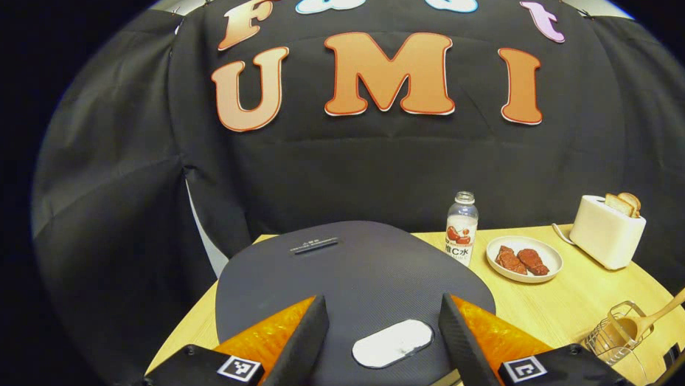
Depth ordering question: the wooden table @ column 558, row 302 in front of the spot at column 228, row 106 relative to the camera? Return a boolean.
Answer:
true
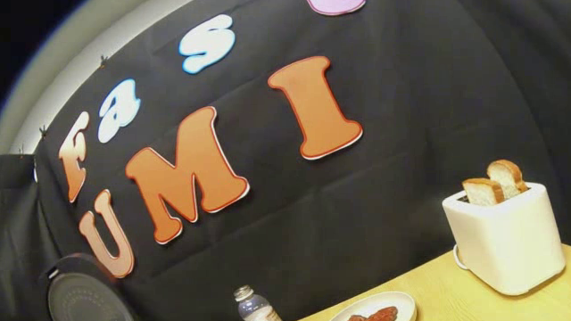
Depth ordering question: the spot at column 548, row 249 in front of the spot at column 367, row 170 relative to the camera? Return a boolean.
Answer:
true
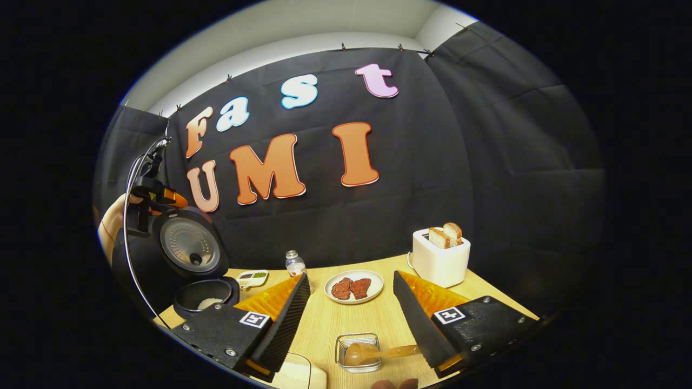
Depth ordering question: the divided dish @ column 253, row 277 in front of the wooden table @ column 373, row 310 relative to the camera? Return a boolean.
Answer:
false
